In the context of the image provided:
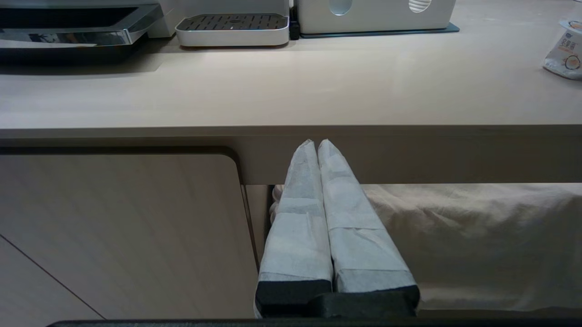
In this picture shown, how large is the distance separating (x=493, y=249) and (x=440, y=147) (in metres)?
0.455

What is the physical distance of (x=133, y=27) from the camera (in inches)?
16.53

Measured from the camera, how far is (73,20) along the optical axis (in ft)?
1.549

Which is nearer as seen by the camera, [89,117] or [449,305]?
[89,117]

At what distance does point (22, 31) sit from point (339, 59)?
0.449 m

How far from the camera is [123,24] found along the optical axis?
16.47 inches

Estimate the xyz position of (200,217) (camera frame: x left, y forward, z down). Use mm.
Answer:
(136, 433, 75)

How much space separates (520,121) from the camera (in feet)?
1.082

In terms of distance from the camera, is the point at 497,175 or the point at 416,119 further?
the point at 497,175

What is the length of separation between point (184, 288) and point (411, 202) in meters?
0.515

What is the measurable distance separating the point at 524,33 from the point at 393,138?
1.360 feet

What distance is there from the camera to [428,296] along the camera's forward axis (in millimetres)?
674

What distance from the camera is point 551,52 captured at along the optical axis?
0.413 meters

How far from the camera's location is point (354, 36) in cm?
52.8

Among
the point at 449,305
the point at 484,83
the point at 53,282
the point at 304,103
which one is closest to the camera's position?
the point at 304,103

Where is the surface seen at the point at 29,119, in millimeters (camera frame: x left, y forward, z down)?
(316, 350, -57)

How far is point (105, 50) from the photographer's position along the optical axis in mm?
429

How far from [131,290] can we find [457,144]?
26.09 inches

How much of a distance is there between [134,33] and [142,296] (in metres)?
0.527

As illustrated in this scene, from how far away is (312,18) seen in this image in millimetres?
510

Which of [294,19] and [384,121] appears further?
[294,19]

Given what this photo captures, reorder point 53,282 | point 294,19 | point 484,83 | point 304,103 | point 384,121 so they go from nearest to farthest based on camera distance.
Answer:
point 384,121 → point 304,103 → point 484,83 → point 294,19 → point 53,282

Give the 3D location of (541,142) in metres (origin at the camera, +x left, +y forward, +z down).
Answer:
(-0.292, 0.343, -0.029)
